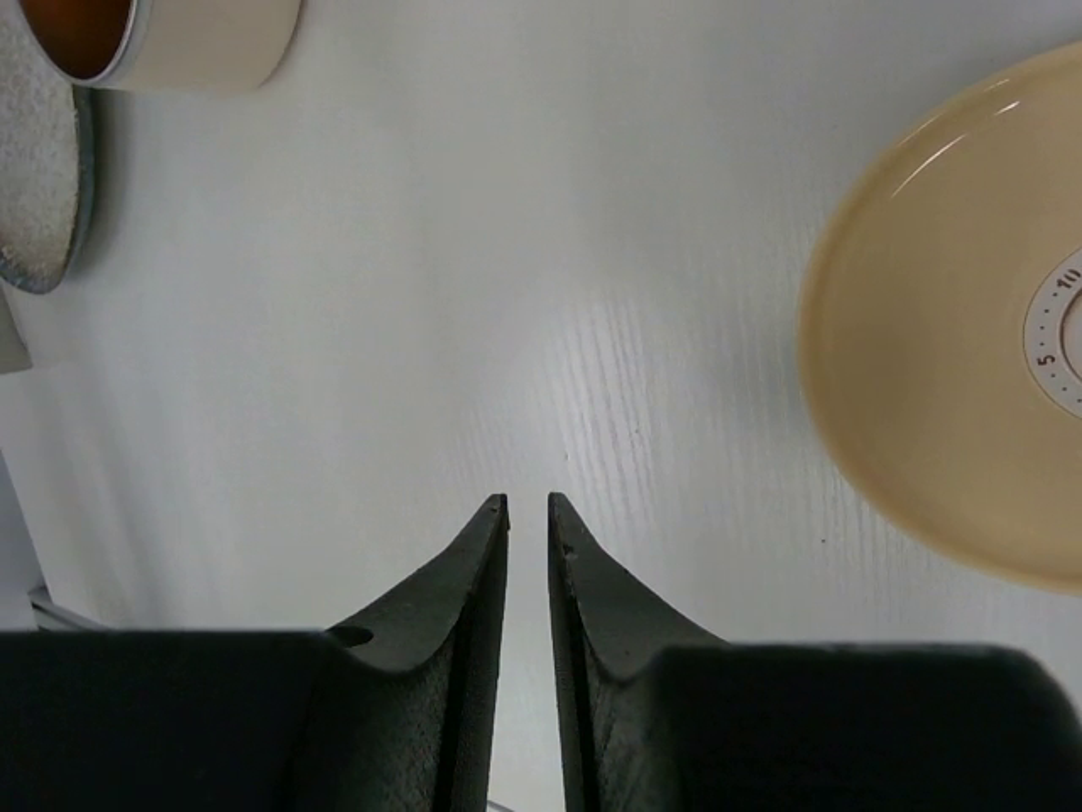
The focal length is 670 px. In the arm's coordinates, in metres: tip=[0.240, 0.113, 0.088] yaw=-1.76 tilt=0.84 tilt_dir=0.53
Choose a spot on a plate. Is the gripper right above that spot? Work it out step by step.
Plate: pixel (940, 308)
Going straight down, the gripper lands at: (671, 423)
Error right in the picture ≈ 0.069 m
Error up in the picture ≈ 0.043 m
Picture right, in the arm's axes = (cos(yaw), sin(yaw)) = (cos(-1.76), sin(-1.76)) = (-0.188, -0.982)
Picture up, in the arm's axes = (-sin(yaw), cos(yaw)) = (0.982, -0.188)
Move = error right × picture right + error up × picture up = 0.069 × (-0.188, -0.982) + 0.043 × (0.982, -0.188) = (0.029, -0.076) m
Goal = tip + move = (0.240, 0.113) + (0.029, -0.076) = (0.269, 0.037) m
Distance to move = √(0.029² + (-0.076)²) = 0.081 m
Lined up (within 0.02 m)? 0.081 ≥ 0.02, so no
